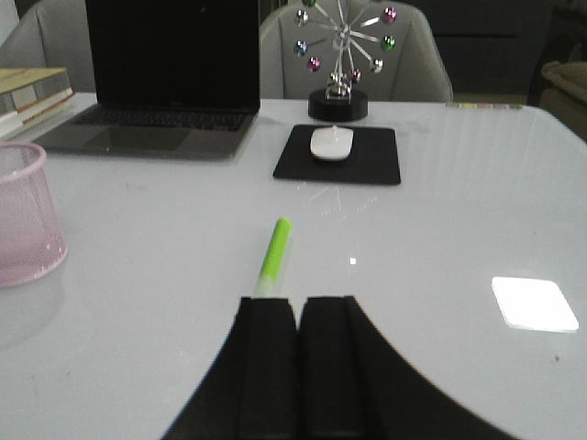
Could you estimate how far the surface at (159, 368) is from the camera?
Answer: About 32.0 centimeters.
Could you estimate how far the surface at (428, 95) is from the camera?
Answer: About 91.8 centimeters.
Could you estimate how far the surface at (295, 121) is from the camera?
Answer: About 78.4 centimeters.
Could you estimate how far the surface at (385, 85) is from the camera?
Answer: About 100.7 centimeters.
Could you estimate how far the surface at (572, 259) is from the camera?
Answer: About 43.2 centimeters.
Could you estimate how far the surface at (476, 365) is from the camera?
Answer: About 32.2 centimeters.
